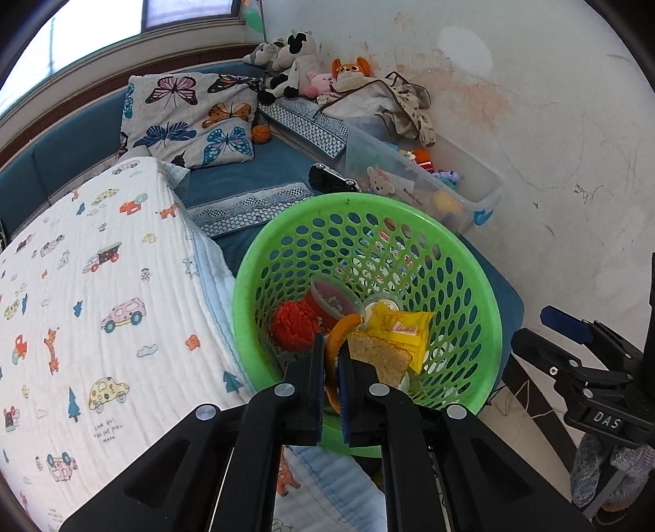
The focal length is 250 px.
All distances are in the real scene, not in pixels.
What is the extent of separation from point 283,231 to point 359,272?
163 millimetres

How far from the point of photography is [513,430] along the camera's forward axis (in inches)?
29.44

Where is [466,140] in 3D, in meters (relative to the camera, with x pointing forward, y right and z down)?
(0.617, 0.437, -0.433)

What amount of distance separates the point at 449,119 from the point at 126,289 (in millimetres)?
894

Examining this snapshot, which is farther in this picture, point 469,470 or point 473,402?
point 473,402

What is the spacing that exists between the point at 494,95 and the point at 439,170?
327 millimetres

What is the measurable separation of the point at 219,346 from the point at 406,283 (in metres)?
0.27

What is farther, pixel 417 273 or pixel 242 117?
pixel 242 117

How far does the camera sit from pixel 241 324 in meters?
0.18

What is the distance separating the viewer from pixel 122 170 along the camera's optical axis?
28.1 cm

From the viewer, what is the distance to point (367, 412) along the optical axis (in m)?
0.07

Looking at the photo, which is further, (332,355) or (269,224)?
(269,224)

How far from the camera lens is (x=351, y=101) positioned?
2.344 ft

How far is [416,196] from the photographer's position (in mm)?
563

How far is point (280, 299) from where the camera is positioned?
323mm

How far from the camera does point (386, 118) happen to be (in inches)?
26.77

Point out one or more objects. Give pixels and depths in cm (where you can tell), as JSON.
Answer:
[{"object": "green perforated basket", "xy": [483, 295], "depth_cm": 24.5}, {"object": "white printed quilt", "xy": [94, 295]}]

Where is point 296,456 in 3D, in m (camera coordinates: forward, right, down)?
(0.138, -0.020, 0.119)
